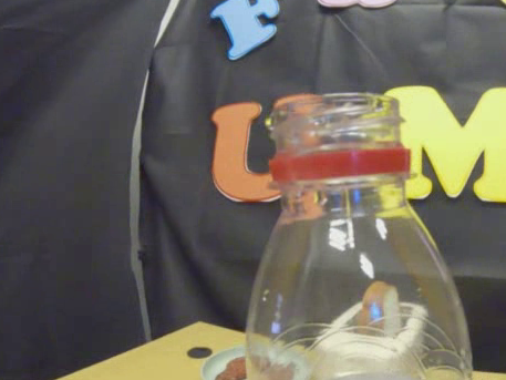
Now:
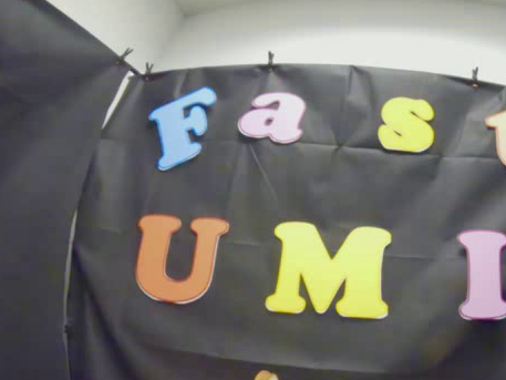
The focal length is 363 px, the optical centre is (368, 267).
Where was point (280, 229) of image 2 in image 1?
[390, 94]
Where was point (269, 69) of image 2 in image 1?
out of view
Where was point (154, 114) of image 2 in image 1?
[215, 12]
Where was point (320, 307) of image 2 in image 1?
[452, 189]
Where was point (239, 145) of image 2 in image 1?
[323, 17]
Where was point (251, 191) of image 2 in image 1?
[346, 59]
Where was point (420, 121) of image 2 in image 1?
out of view
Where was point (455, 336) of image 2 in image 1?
out of view
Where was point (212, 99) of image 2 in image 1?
out of view
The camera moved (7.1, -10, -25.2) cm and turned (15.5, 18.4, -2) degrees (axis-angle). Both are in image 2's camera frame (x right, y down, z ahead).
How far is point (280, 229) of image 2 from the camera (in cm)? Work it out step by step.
In image 1: (390, 94)
Lens distortion: too large to triangulate
Depth by eye ≈ 105.5 cm
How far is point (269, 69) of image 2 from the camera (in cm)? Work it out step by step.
In image 1: out of view, so can't triangulate
Depth by eye ≈ 123.8 cm
